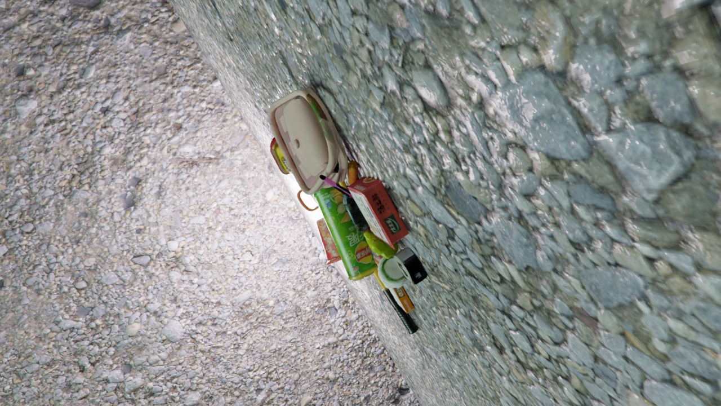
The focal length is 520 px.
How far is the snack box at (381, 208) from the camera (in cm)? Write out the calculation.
Endpoints: (360, 177), (396, 242)
True size ~ 13.5 cm
Size in pixels = sqrt((396 - 360)**2 + (242 - 177)**2) = 74 px
Distance = focal length * true size / size in pixels = 520 * 13.5 / 74 = 94.9 cm
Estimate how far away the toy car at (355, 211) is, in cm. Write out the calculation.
Endpoints: (344, 194), (364, 231)
True size ~ 8.7 cm
Size in pixels = sqrt((364 - 344)**2 + (231 - 194)**2) = 42 px
Distance = focal length * true size / size in pixels = 520 * 8.7 / 42 = 107.7 cm
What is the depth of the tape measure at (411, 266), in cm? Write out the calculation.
Endpoints: (401, 249), (421, 281)
True size ~ 7.4 cm
Size in pixels = sqrt((421 - 401)**2 + (281 - 249)**2) = 38 px
Distance = focal length * true size / size in pixels = 520 * 7.4 / 38 = 101.3 cm
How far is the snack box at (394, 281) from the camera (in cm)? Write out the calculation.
Endpoints: (379, 255), (409, 313)
True size ~ 17.0 cm
Size in pixels = sqrt((409 - 379)**2 + (313 - 255)**2) = 65 px
Distance = focal length * true size / size in pixels = 520 * 17.0 / 65 = 136.0 cm
